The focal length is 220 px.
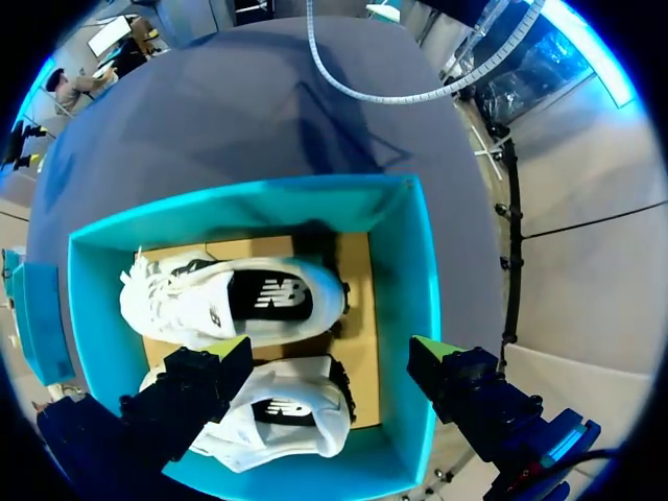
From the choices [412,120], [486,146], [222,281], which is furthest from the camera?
[486,146]

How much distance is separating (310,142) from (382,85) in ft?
0.66

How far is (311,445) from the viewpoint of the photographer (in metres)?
0.17

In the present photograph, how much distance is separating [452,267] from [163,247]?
41.8cm

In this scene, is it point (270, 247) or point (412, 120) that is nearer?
point (270, 247)

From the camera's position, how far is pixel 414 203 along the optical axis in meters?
0.14

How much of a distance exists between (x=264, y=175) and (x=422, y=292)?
0.802 feet

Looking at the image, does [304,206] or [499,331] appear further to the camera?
[499,331]

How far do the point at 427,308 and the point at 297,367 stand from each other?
0.544 ft

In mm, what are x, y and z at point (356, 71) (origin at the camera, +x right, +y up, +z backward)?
(47, 356, -314)

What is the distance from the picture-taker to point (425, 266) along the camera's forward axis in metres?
0.14

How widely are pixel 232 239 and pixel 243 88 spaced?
0.29 m

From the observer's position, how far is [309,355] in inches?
10.07

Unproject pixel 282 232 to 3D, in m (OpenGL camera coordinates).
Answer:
(-0.057, 0.027, -0.249)

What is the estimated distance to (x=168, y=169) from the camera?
26.6 cm

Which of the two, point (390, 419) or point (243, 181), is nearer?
point (390, 419)

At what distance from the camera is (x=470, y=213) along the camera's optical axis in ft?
0.98

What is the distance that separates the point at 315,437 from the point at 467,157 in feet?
1.55

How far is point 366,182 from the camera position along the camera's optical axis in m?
0.14

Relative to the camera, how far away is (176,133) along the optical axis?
0.27 metres

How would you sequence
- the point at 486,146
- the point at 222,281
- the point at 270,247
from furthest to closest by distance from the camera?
1. the point at 486,146
2. the point at 270,247
3. the point at 222,281

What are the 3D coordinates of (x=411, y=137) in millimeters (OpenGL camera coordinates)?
(129, 192, -304)

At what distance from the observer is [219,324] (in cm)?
15.0
